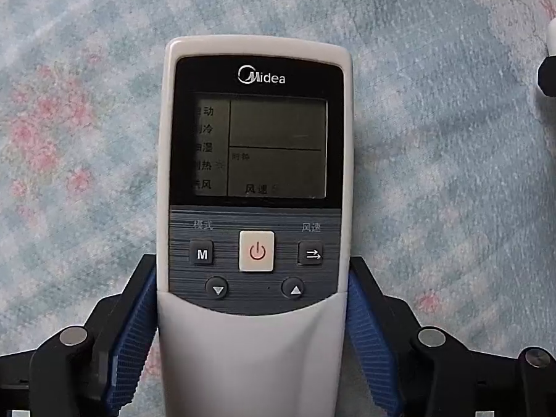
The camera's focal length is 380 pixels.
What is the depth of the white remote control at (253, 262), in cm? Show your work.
Actual size ≈ 5.5 cm
Edge pixels: (157, 260), (348, 264)
Size in the image = √((348 − 157)² + (264 − 260)²) = 191 px
Distance = focal length × actual size ÷ size in the image = 380 × 5.5 ÷ 191 = 10.9 cm
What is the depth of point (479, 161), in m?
0.145
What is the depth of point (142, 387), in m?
0.127
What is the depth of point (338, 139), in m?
0.109
